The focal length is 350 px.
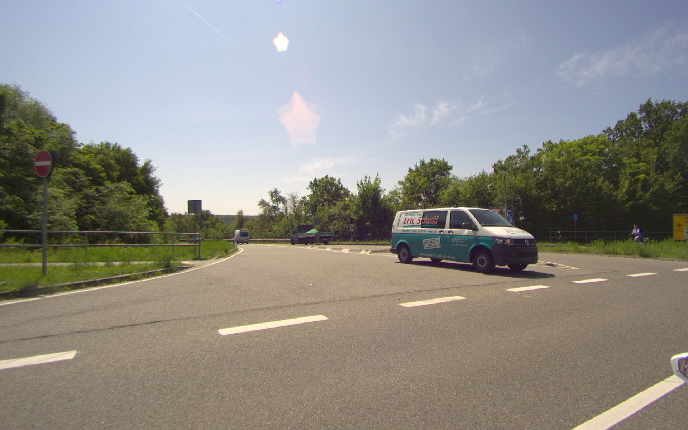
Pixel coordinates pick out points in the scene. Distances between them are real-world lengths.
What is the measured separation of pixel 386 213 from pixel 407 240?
26.9m

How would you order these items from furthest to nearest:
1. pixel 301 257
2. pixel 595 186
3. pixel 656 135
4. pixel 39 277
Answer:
pixel 656 135 > pixel 595 186 > pixel 301 257 > pixel 39 277

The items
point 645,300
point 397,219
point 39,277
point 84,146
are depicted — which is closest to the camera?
point 645,300

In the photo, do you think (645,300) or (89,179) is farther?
(89,179)

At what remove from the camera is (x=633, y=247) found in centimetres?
1690

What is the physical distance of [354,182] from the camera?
1609 inches

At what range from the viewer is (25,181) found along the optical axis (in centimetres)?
2268

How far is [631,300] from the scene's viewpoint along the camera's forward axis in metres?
6.51

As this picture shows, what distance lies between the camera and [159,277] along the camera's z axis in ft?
29.0

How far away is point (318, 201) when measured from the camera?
50523 millimetres

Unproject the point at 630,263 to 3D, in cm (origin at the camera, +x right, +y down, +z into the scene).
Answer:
(1013, 156, 1261)

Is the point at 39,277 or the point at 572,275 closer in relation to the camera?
the point at 39,277

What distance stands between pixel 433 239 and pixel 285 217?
153 feet

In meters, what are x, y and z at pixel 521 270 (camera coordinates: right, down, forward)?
(5.05, 1.46, 10.20)

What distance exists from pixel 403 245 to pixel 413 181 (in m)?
31.6

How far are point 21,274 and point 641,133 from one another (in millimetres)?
52104

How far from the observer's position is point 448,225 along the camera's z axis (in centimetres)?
1120

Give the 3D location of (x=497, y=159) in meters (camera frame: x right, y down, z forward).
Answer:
(18.40, -6.86, 43.07)

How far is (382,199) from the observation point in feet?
129

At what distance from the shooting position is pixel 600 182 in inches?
1312

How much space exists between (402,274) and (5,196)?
72.3 feet

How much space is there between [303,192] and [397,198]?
17164mm

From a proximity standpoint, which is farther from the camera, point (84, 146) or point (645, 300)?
point (84, 146)
